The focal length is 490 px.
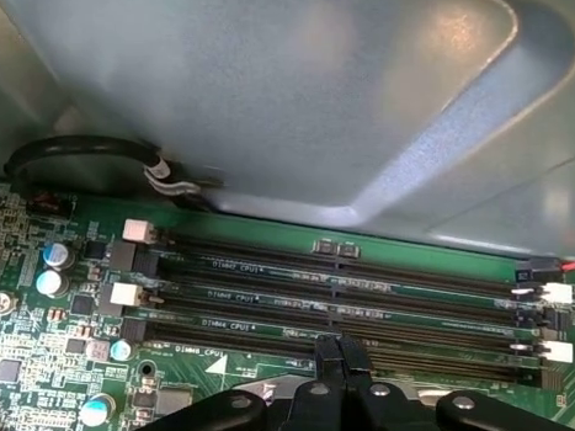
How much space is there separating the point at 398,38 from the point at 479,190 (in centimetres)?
6.1

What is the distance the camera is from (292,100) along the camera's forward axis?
3.81 inches

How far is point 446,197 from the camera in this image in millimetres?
131

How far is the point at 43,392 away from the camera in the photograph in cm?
15.7

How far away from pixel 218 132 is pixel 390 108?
44 mm

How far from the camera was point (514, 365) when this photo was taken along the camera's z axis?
0.567ft

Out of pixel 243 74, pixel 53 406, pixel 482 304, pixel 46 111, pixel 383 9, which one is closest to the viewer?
pixel 383 9

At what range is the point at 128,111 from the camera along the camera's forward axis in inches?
4.45

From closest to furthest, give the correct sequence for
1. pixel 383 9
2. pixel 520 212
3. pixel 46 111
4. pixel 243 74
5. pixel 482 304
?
1. pixel 383 9
2. pixel 243 74
3. pixel 46 111
4. pixel 520 212
5. pixel 482 304

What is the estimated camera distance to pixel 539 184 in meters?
0.111

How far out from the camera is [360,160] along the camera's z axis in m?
0.125

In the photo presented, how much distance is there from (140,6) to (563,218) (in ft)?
0.398

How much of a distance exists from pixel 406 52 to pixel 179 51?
0.039 metres

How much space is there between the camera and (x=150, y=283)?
0.165 metres

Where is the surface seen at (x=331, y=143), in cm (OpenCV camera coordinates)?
(1.1, -1.7, 11.6)

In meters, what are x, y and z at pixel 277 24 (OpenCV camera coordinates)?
(-0.001, -0.029, 0.073)

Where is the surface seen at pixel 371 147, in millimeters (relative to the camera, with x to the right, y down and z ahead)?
(20, -16, 114)

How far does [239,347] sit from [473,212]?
0.088 m

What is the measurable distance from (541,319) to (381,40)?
14.0 cm

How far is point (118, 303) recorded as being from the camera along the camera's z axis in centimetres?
14.9

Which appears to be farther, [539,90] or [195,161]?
[195,161]

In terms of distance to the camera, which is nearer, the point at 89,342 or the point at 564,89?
the point at 564,89

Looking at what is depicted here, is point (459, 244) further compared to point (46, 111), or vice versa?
point (459, 244)
